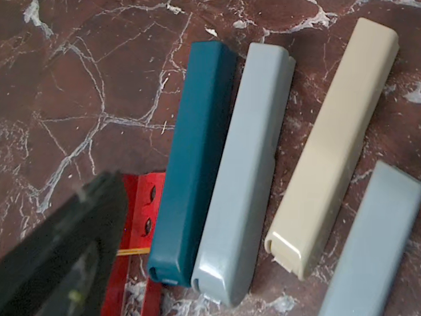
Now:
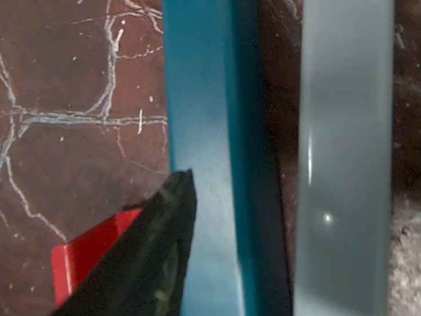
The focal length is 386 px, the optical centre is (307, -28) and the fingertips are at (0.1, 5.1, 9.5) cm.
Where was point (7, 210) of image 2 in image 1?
[83, 169]
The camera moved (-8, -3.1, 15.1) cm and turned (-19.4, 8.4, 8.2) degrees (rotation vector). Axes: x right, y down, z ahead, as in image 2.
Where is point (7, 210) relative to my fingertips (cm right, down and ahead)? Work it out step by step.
In image 1: (83, 169)
Lens distortion: small
Corrected for the turn = (83, 169) rotated by (19.4, -8.4, -8.2) degrees = (55, 66)
Parallax in y = 66 - 210 = -144 px
Pixels from centre = 66 - (-28) = 94 px
Depth = (focal length * move down - pixels from centre * move ahead) / parallax = (386 * (-3.1) - 94 * 15.1) / (-144) = (-1196.6 - 1419.4) / (-144) = -2616 / (-144) = 18.2 cm
Right of the camera ≈ -14.2 cm
Down from the camera ≈ 10.5 cm
From the fingertips = (right, down, depth) - fingertips = (-14.2, 10.5, 18.2) - (0.1, 5.1, 9.5) = (-14.3, 5.4, 8.7) cm
Between the fingers? no
